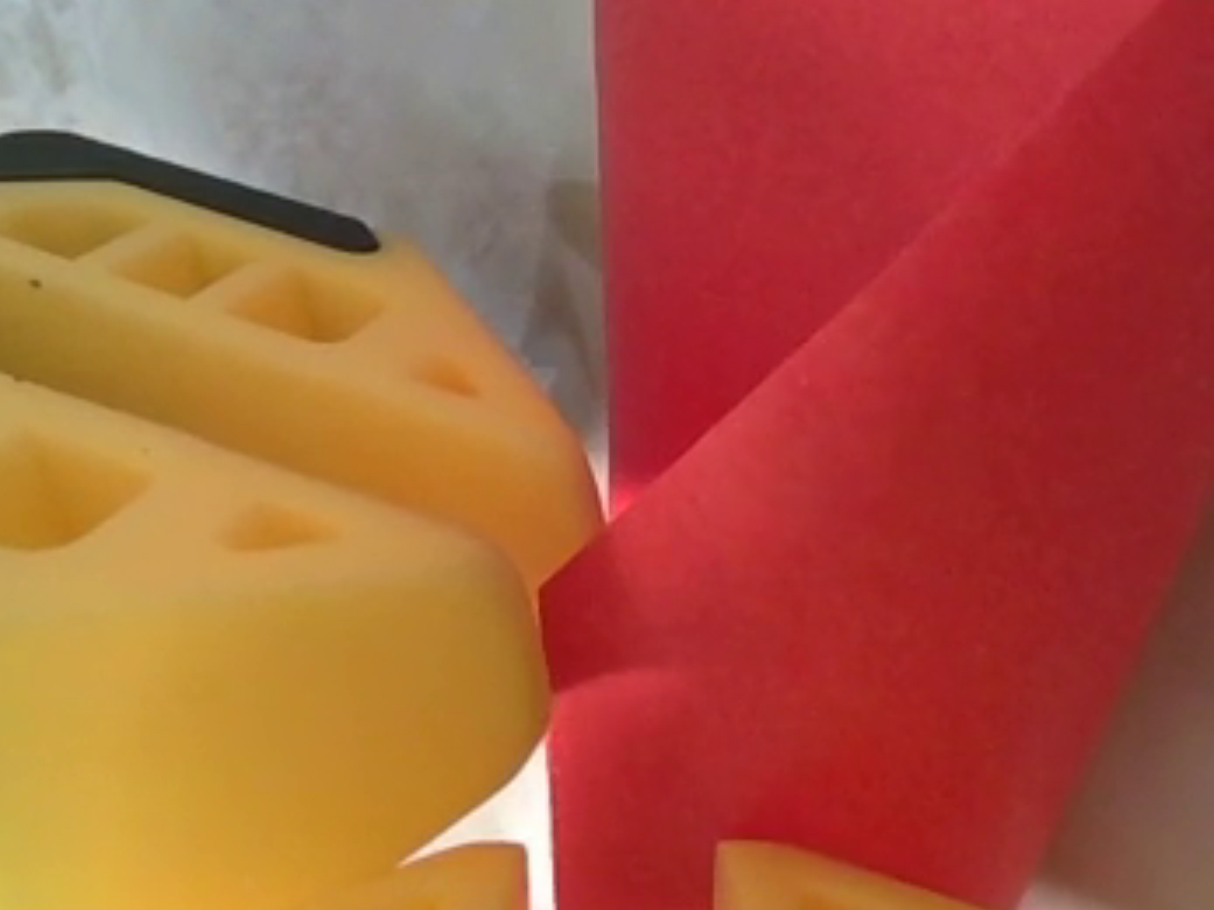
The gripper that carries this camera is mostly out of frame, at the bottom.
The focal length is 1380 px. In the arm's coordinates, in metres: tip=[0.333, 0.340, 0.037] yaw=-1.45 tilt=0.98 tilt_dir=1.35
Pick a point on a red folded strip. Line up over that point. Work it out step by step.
Red folded strip: pixel (1072, 162)
Where the gripper would land: (667, 889)
Gap right in the image ≈ 0.022 m
Gap up in the image ≈ 0.050 m
Image right, in the arm's axes = (cos(yaw), sin(yaw)) = (cos(-1.45), sin(-1.45)) = (0.121, -0.993)
Image up, in the arm's axes = (-sin(yaw), cos(yaw)) = (0.993, 0.121)
Move = gap right · image right + gap up · image up = 0.022 · (0.121, -0.993) + 0.050 · (0.993, 0.121) = (0.052, -0.016) m
New position = tip + move = (0.333, 0.340) + (0.052, -0.016) = (0.385, 0.324) m
Distance to move = √(0.052² + (-0.016)²) = 0.054 m
Lined up before the move (within 0.02 m)? 0.054 ≥ 0.02, so no
